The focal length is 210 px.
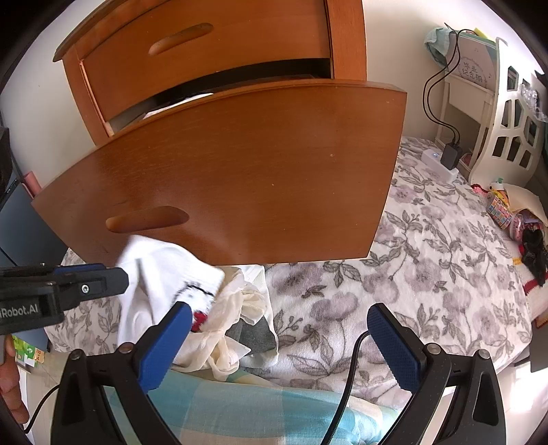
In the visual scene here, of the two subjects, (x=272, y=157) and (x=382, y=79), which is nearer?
(x=272, y=157)

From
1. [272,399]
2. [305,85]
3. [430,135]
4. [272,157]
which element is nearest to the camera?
[305,85]

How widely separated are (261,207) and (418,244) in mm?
317

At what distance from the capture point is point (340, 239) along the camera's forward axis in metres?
0.17

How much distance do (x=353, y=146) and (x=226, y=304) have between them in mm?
166

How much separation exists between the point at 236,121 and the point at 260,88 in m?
0.02

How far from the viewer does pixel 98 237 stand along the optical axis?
170 millimetres

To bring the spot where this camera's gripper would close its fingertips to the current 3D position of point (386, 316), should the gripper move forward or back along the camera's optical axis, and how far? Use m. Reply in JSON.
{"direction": "back", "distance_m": 0.040}

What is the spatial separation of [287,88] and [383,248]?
1.025 ft

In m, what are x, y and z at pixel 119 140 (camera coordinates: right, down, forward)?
(-0.099, -0.062, 0.092)

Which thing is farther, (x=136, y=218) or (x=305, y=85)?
(x=136, y=218)

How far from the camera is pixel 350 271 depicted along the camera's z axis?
0.31m

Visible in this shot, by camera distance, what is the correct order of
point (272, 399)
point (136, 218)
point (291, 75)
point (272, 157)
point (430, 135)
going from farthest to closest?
point (430, 135)
point (291, 75)
point (136, 218)
point (272, 399)
point (272, 157)

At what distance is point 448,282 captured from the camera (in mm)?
262

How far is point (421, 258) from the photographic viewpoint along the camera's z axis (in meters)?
0.30

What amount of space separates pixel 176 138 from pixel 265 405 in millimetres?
189

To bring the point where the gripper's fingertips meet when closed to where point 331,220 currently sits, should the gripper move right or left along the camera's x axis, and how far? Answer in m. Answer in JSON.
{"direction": "right", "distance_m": 0.038}

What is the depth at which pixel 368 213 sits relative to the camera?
141mm

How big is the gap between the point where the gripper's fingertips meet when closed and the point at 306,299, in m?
0.17

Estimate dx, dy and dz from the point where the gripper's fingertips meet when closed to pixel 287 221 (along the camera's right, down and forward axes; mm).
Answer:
(6, -51, 20)

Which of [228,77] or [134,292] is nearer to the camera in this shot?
[134,292]

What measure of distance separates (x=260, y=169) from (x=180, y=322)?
0.309ft

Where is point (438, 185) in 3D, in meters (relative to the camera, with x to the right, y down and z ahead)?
(0.404, -0.140, 0.400)

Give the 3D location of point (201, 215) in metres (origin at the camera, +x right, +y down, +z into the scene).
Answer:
(-0.056, -0.018, 0.147)

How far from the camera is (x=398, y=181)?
420 millimetres

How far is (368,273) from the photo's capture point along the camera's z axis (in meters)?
0.30

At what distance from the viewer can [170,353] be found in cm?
7.7
